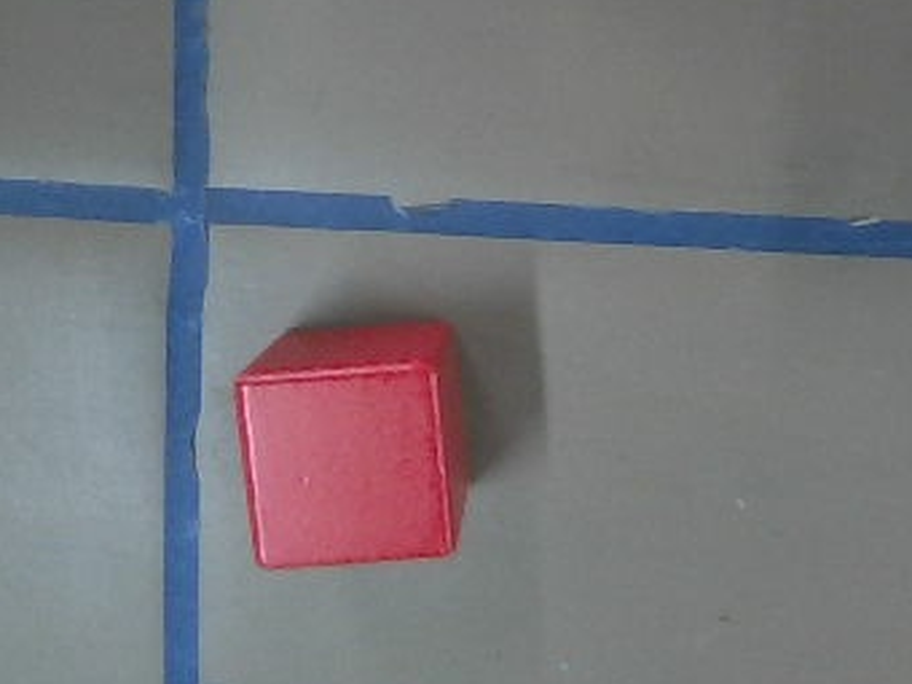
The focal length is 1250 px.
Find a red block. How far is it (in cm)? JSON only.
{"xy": [347, 411], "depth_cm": 29.4}
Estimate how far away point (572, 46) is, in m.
0.327
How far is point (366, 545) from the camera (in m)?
0.299
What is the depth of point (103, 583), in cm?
35.4
